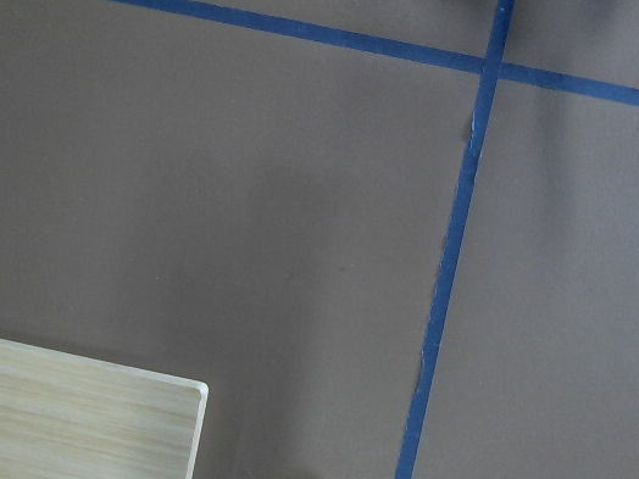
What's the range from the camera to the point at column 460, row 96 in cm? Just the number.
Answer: 34.4
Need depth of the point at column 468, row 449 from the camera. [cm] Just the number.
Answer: 33.7
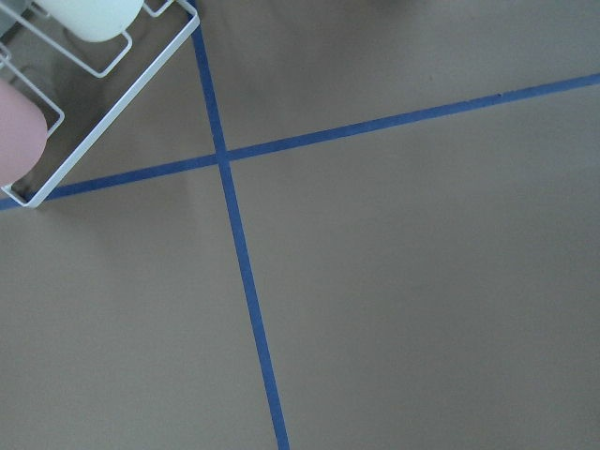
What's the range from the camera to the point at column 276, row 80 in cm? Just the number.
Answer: 40.1
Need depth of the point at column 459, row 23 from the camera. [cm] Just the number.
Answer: 41.3
